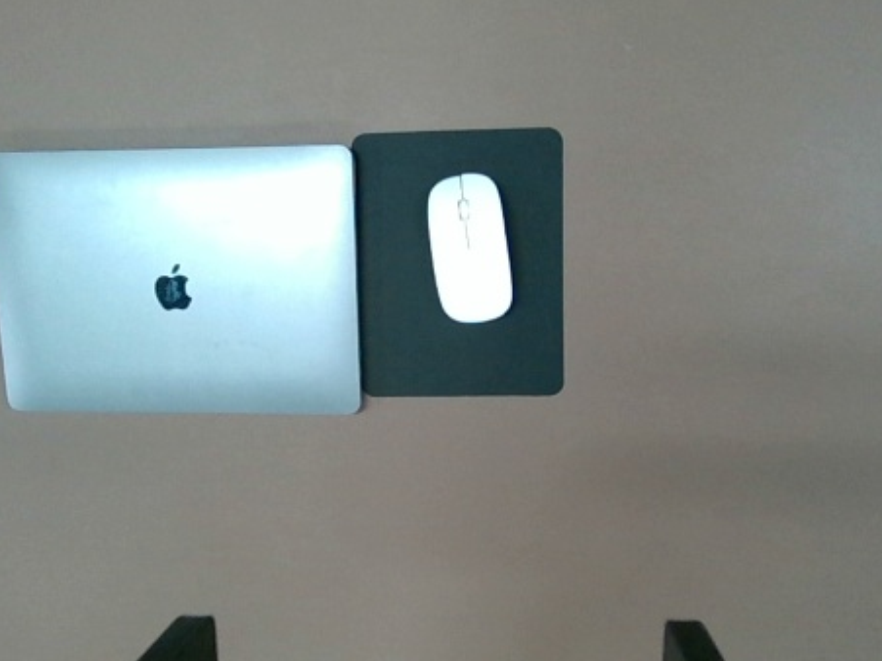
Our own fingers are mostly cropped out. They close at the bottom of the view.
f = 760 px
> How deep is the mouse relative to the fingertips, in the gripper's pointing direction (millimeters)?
424 millimetres
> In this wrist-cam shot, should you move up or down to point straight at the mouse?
up
